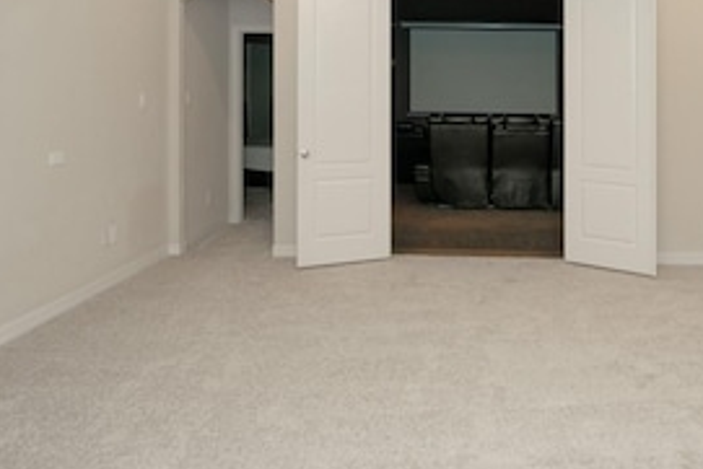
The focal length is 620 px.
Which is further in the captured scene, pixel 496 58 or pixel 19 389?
pixel 496 58

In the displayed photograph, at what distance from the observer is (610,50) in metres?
4.20

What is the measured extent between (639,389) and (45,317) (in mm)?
3390

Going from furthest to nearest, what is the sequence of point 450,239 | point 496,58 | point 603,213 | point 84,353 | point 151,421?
1. point 496,58
2. point 450,239
3. point 603,213
4. point 84,353
5. point 151,421

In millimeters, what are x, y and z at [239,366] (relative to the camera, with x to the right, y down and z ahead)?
(-475, 601, 3377)

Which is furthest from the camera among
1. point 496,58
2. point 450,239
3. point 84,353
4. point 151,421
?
point 496,58

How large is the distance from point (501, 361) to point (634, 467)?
1.00 m

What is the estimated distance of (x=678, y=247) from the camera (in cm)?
456

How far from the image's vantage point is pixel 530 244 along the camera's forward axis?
17.0 feet

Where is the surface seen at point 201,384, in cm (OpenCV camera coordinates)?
(-62, 64, 321)

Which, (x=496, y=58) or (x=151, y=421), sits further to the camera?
(x=496, y=58)

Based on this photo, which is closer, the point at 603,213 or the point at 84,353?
the point at 84,353

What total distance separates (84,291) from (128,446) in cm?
211

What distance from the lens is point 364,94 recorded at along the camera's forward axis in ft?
15.9

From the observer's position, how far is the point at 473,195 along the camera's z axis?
248 inches

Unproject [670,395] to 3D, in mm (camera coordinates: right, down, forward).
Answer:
(1436, 709, 2645)

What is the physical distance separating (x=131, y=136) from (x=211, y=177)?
135 centimetres

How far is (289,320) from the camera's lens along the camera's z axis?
3.97 meters

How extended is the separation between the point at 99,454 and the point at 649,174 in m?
3.58

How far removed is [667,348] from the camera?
3102mm

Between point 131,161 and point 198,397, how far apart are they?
99.3 inches

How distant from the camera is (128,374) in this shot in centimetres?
339

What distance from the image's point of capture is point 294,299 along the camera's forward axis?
4.34 metres
